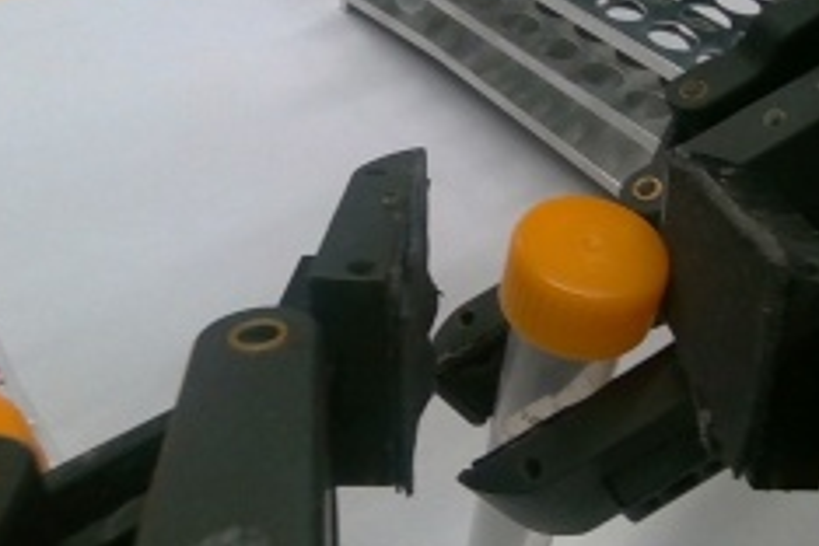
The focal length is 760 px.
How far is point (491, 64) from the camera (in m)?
0.34
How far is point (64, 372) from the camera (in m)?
0.23
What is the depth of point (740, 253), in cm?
7.6
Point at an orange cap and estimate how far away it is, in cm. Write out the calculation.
Pixel: (589, 264)
Edge pixels: (510, 261), (660, 296)
Size in pixels = √((660 − 510)² + (296 − 261)²) = 154 px
Real size ≈ 2.0 cm
Distance = focal length × real size ÷ size in pixels = 760 × 2.0 ÷ 154 = 9.9 cm
